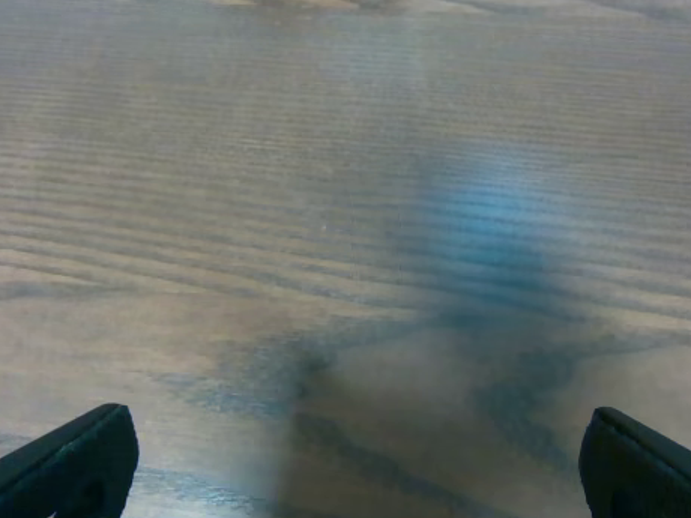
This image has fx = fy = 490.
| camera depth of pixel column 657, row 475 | 71 mm |
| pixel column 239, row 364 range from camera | 192 mm |
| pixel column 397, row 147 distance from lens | 234 mm |
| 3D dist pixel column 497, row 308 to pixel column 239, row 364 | 106 mm |
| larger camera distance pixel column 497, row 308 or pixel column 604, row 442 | Pixel column 497, row 308 |
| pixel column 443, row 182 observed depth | 225 mm |
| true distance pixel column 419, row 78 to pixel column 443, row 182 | 66 mm |
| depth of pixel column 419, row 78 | 253 mm |
